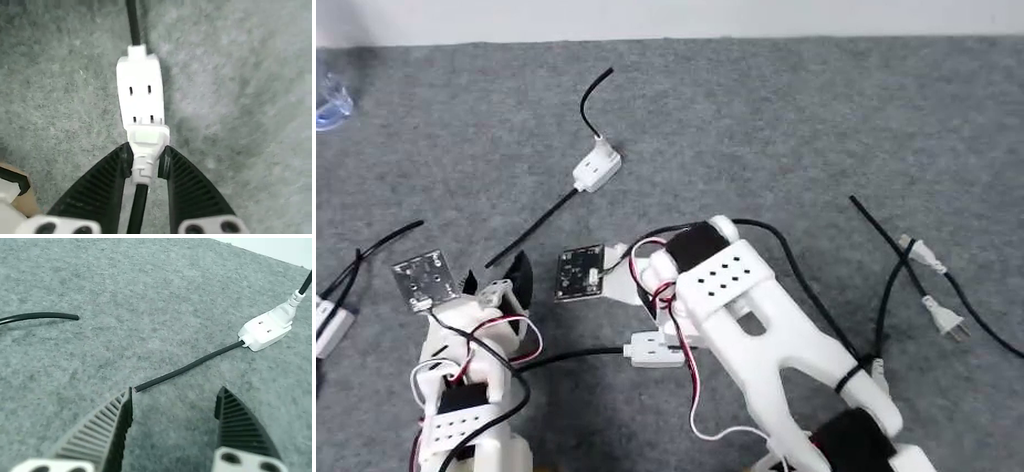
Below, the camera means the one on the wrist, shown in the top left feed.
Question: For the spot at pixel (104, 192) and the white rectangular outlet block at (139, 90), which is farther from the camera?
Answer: white rectangular outlet block at (139, 90)

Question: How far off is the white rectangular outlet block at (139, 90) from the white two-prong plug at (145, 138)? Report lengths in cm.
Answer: 3.4

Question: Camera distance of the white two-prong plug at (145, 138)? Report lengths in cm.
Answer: 12.4

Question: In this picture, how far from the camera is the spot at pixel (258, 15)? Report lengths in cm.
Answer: 14.6

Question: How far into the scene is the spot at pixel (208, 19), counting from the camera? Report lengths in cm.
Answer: 14.7

